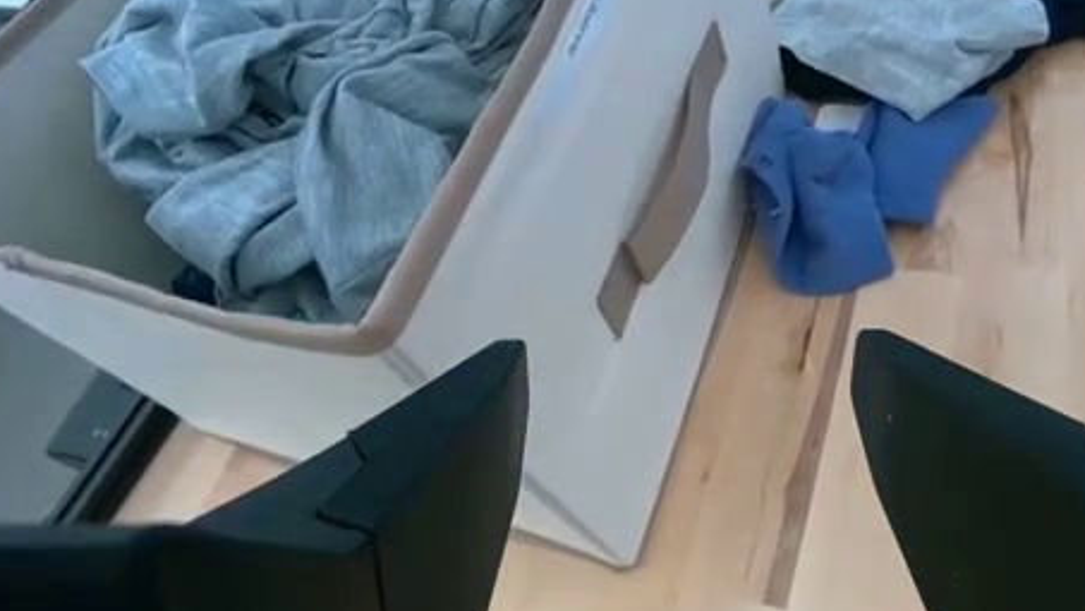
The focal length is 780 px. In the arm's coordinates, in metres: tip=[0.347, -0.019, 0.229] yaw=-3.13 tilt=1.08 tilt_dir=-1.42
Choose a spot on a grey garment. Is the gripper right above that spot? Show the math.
Grey garment: pixel (892, 25)
Spot straight below the gripper: below the image
Error right in the image ≈ 0.094 m
Error up in the image ≈ 0.324 m
Image right, in the arm's axes = (cos(yaw), sin(yaw)) = (cos(-3.13), sin(-3.13)) = (-1.000, -0.012)
Image up, in the arm's axes = (-sin(yaw), cos(yaw)) = (0.012, -1.000)
Move = error right × image right + error up × image up = 0.094 × (-1.000, -0.012) + 0.324 × (0.012, -1.000) = (-0.090, -0.325) m
New position = tip + move = (0.347, -0.019) + (-0.090, -0.325) = (0.257, -0.344) m
Distance to move = √((-0.090)² + (-0.325)²) = 0.337 m
Lined up (within 0.02 m)? 0.337 ≥ 0.02, so no
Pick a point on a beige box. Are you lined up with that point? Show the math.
Beige box: pixel (578, 233)
Spot straight below the gripper: below the image
Error right in the image ≈ -0.049 m
Error up in the image ≈ 0.109 m
Image right, in the arm's axes = (cos(yaw), sin(yaw)) = (cos(-3.13), sin(-3.13)) = (-1.000, -0.012)
Image up, in the arm's axes = (-sin(yaw), cos(yaw)) = (0.012, -1.000)
Move = error right × image right + error up × image up = -0.049 × (-1.000, -0.012) + 0.109 × (0.012, -1.000) = (0.050, -0.108) m
New position = tip + move = (0.347, -0.019) + (0.050, -0.108) = (0.397, -0.127) m
Distance to move = √(0.050² + (-0.108)²) = 0.119 m
Lined up (within 0.02 m)? 0.119 ≥ 0.02, so no
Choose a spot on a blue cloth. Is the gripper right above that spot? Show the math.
Blue cloth: pixel (832, 180)
Spot straight below the gripper: below the image
Error right in the image ≈ 0.043 m
Error up in the image ≈ 0.217 m
Image right, in the arm's axes = (cos(yaw), sin(yaw)) = (cos(-3.13), sin(-3.13)) = (-1.000, -0.012)
Image up, in the arm's axes = (-sin(yaw), cos(yaw)) = (0.012, -1.000)
Move = error right × image right + error up × image up = 0.043 × (-1.000, -0.012) + 0.217 × (0.012, -1.000) = (-0.040, -0.218) m
New position = tip + move = (0.347, -0.019) + (-0.040, -0.218) = (0.307, -0.237) m
Distance to move = √((-0.040)² + (-0.218)²) = 0.222 m
Lined up (within 0.02 m)? 0.222 ≥ 0.02, so no
